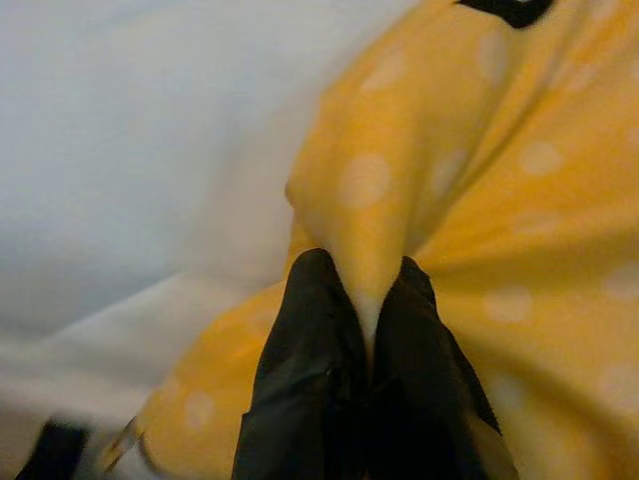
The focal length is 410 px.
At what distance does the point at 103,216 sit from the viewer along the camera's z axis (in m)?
0.135

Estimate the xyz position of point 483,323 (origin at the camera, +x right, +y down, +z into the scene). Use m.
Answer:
(0.038, 0.021, 0.091)

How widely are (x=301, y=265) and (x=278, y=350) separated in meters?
0.017

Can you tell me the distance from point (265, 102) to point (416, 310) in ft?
0.299

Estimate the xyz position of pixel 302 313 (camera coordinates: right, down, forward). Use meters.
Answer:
(-0.003, 0.013, 0.064)

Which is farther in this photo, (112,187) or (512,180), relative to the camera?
(112,187)

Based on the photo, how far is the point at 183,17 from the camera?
14.4 centimetres

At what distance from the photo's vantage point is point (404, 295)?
67mm

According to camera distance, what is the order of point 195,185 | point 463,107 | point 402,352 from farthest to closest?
point 195,185 → point 463,107 → point 402,352

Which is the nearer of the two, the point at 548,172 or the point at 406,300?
the point at 406,300

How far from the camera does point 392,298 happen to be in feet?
0.220

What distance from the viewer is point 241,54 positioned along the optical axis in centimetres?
13.9

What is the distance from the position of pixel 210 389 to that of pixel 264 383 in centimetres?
5.9

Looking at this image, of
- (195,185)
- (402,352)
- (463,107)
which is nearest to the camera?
(402,352)

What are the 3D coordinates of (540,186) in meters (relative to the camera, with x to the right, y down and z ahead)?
(0.054, -0.011, 0.098)

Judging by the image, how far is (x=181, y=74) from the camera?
139 millimetres

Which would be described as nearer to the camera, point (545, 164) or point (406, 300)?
point (406, 300)

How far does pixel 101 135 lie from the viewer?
0.136 meters

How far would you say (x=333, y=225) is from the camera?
77 millimetres

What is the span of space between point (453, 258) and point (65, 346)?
138 mm

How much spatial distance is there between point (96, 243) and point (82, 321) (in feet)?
0.096

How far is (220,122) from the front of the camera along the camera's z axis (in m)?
0.133

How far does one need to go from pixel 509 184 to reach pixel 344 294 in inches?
2.26
